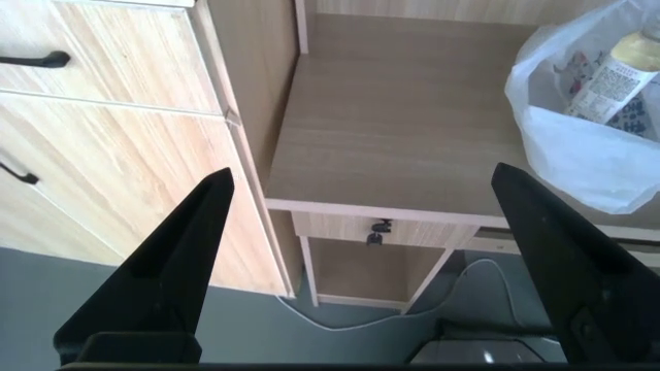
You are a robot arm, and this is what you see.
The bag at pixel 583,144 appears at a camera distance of 41.0 centimeters.
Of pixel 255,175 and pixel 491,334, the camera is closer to pixel 255,175.
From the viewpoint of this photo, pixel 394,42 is 67.2 centimeters away.
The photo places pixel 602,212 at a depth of 46.0 centimeters.
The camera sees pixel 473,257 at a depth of 118.2 centimeters.
